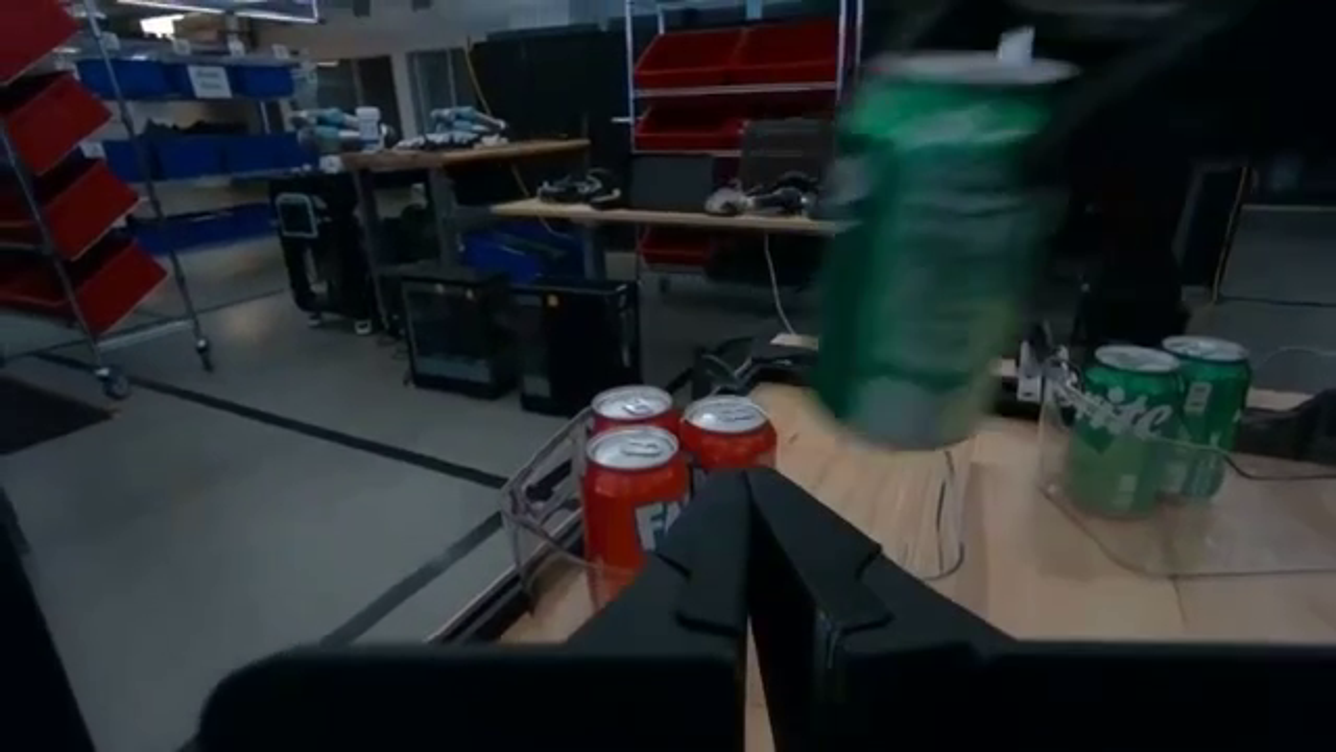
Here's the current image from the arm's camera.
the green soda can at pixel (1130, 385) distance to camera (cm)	49
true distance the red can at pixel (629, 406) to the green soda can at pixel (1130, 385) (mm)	363
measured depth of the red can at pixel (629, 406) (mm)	454
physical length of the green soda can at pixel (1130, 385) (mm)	131
